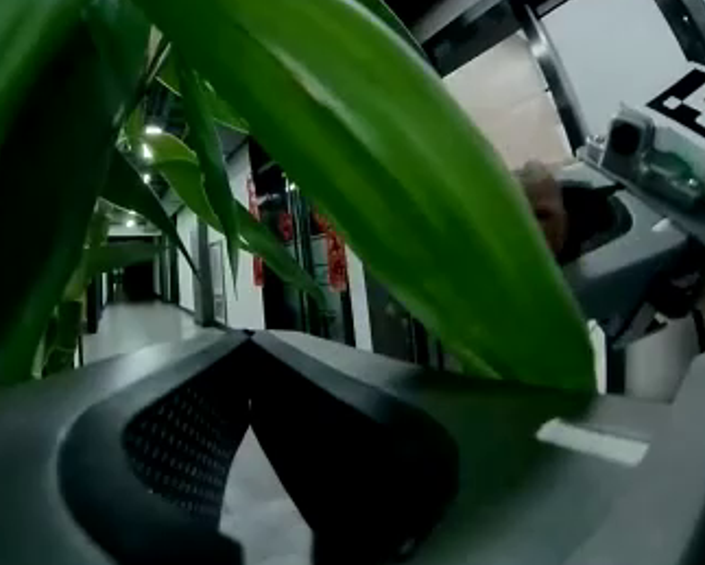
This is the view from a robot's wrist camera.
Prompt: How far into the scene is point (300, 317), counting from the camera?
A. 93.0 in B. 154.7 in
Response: B. 154.7 in

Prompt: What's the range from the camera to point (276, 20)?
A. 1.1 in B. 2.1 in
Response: B. 2.1 in

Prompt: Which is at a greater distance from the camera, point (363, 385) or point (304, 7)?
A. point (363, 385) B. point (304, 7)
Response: A. point (363, 385)

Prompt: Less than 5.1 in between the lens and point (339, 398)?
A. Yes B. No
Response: A. Yes

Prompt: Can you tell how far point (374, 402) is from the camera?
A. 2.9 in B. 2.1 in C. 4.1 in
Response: A. 2.9 in

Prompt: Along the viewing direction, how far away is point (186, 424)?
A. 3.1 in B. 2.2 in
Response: A. 3.1 in

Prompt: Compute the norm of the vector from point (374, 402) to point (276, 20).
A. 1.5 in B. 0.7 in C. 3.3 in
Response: C. 3.3 in

